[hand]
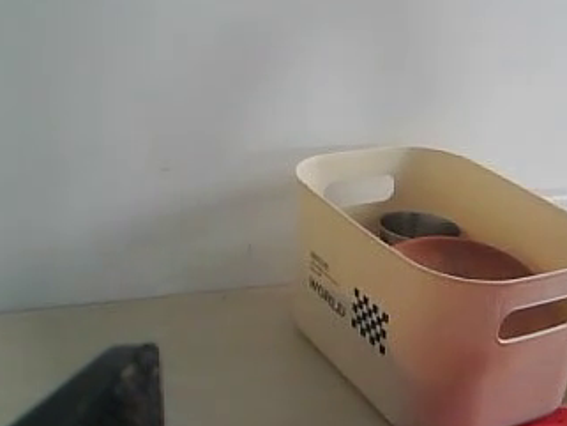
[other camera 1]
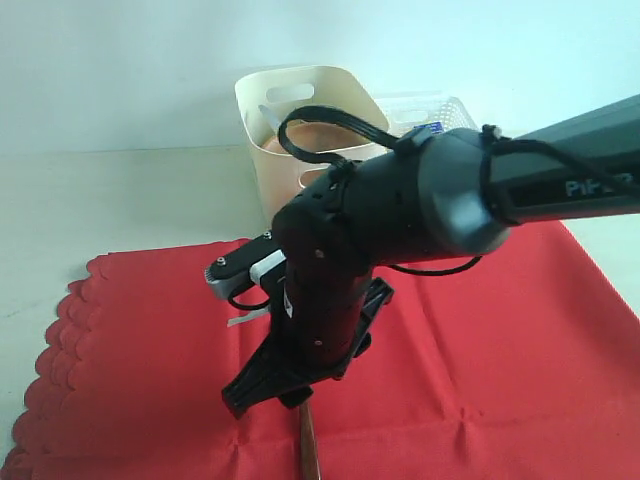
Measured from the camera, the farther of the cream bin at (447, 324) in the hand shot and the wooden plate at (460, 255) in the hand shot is the wooden plate.
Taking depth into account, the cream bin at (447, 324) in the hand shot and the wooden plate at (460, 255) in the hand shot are 13.3 centimetres apart.
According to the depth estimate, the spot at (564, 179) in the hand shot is 85.9 centimetres from the camera.
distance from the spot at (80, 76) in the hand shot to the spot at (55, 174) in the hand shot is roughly 8.2 centimetres
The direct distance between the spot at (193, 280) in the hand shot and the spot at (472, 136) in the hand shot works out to 28.8 centimetres.
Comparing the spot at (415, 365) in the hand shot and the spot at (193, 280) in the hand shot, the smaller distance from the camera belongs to the spot at (415, 365) in the hand shot.
